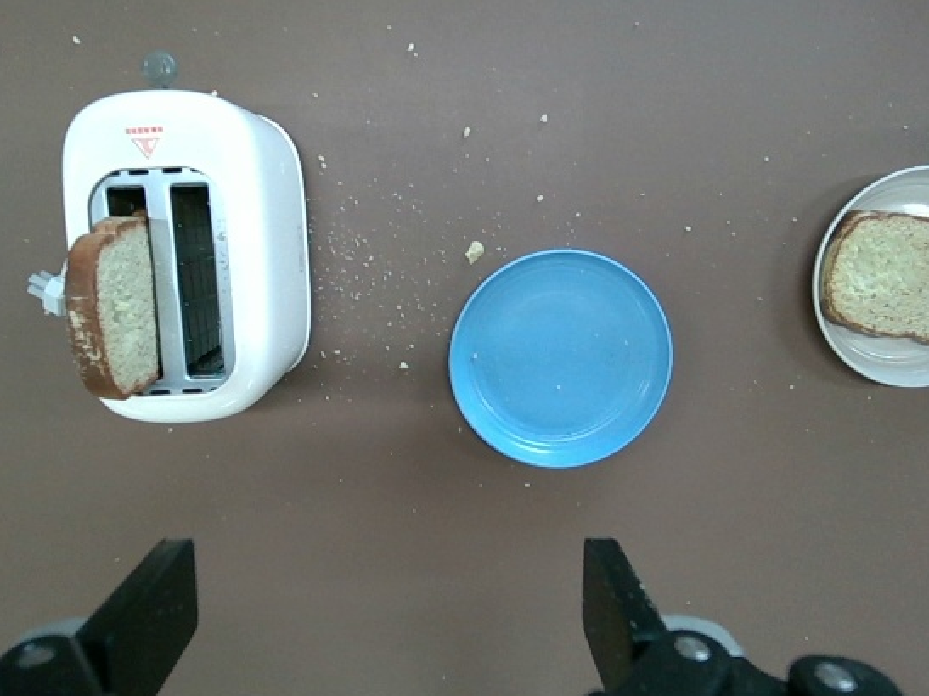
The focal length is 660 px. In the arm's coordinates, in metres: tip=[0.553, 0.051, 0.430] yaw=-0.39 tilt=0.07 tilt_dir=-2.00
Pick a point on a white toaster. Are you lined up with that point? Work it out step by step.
White toaster: at (208, 165)
Where the gripper would land: (424, 294)
Gap right in the image ≈ -0.133 m
Gap up in the image ≈ 0.110 m
Image right, in the arm's axes = (cos(yaw), sin(yaw)) = (cos(-0.39), sin(-0.39)) = (0.925, -0.380)
Image up, in the arm's axes = (-sin(yaw), cos(yaw)) = (0.380, 0.925)
Move = gap right × image right + gap up × image up = -0.133 × (0.925, -0.380) + 0.110 × (0.380, 0.925) = (-0.081, 0.152) m
Goal = tip + move = (0.553, 0.051) + (-0.081, 0.152) = (0.472, 0.203) m
Length of the move = √((-0.081)² + 0.152²) = 0.172 m
Lined up (within 0.02 m)? 0.172 ≥ 0.02, so no
